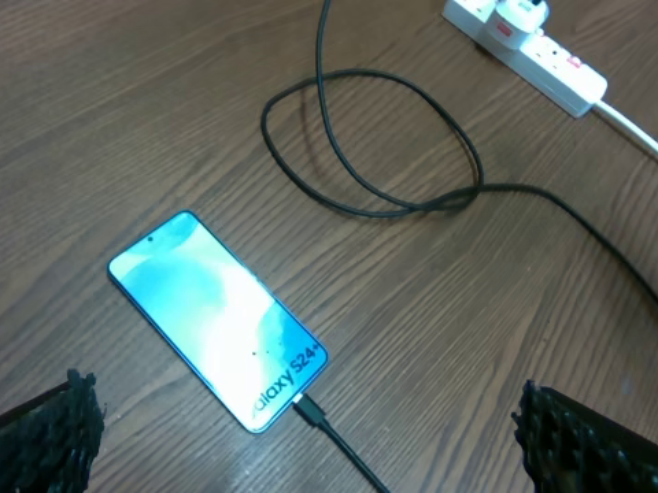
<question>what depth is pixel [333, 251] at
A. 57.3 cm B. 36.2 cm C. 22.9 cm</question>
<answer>B.</answer>
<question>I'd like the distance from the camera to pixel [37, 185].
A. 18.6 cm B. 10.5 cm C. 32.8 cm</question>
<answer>C.</answer>
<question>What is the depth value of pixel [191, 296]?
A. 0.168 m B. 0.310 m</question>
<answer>B.</answer>
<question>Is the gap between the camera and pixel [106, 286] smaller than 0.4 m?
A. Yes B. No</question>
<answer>A.</answer>
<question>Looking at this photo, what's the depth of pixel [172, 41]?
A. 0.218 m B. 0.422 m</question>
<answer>B.</answer>
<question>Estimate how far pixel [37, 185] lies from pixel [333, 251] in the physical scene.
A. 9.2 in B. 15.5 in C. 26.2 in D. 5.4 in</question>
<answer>A.</answer>
